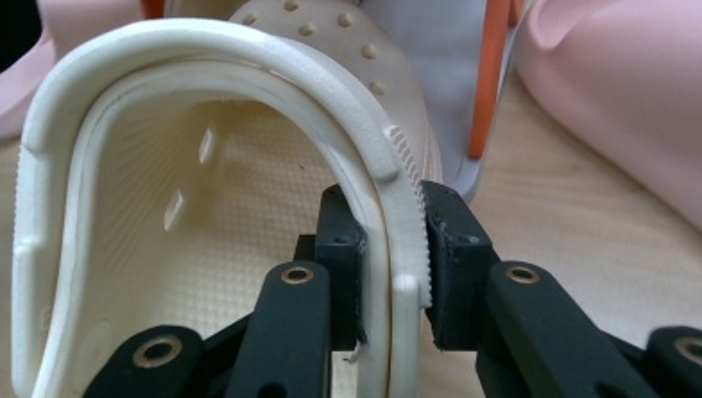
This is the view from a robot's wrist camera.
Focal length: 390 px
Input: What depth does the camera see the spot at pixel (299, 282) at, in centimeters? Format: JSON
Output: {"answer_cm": 7.1}
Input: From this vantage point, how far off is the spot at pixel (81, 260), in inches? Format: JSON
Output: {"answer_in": 4.1}
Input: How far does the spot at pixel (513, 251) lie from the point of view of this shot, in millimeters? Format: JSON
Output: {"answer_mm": 189}
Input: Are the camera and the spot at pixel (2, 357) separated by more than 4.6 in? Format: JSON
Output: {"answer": true}
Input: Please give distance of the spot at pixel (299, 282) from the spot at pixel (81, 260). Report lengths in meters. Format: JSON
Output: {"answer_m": 0.070}
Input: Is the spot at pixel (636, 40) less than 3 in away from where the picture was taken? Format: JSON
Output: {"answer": false}
